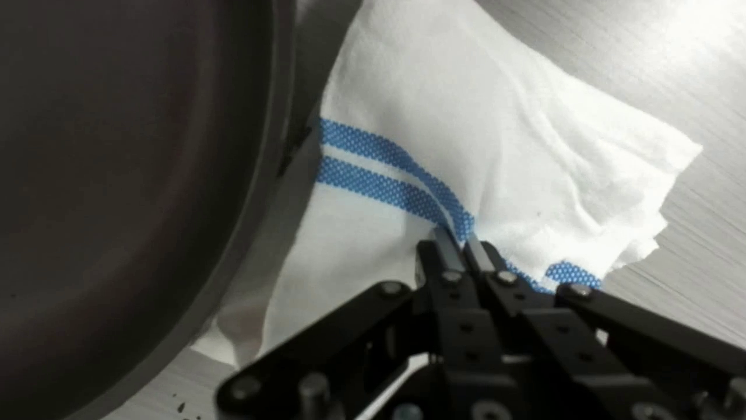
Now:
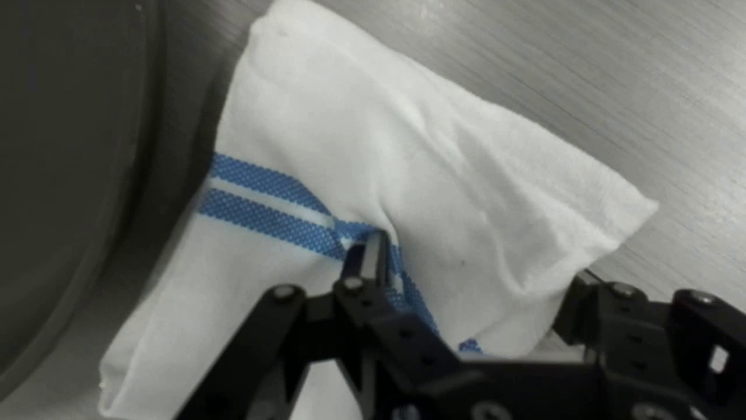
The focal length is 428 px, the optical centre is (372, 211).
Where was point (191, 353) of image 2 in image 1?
[307, 313]
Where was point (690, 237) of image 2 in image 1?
[705, 163]
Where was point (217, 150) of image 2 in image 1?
[322, 116]
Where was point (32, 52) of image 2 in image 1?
[70, 21]
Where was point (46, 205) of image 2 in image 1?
[105, 189]
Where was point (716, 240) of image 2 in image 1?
[723, 164]
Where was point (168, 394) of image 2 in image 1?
hidden
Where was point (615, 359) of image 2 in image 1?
on the gripper
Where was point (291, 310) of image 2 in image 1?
on the gripper
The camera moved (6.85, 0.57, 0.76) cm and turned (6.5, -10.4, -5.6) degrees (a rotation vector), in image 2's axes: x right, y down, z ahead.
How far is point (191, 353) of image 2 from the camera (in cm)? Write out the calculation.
In image 1: (307, 313)
Lens distortion: small
Corrected for the turn = (307, 313) rotated by (-6.5, 10.4, 5.6) degrees = (372, 361)
Disparity in x = 372 - 191 = 181 px
Pixels from centre = 372 - 372 = 0 px
Depth = (focal length * move right - pixels from centre * move ahead) / disparity = (428 * 6.85 - 0 * 0.76) / 181 = (2931.8 - 0) / 181 = 2931.8 / 181 = 16.2 cm
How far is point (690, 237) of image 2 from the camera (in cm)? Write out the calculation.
In image 1: (705, 163)
Lens distortion: small
Corrected for the turn = (705, 163) rotated by (-6.5, 10.4, 5.6) degrees = (852, 250)
Disparity in x = 852 - 690 = 162 px
Pixels from centre = 852 - 372 = 480 px
Depth = (focal length * move right - pixels from centre * move ahead) / disparity = (428 * 6.85 - 480 * 0.76) / 162 = (2931.8 - 364.8) / 162 = 2567 / 162 = 15.8 cm
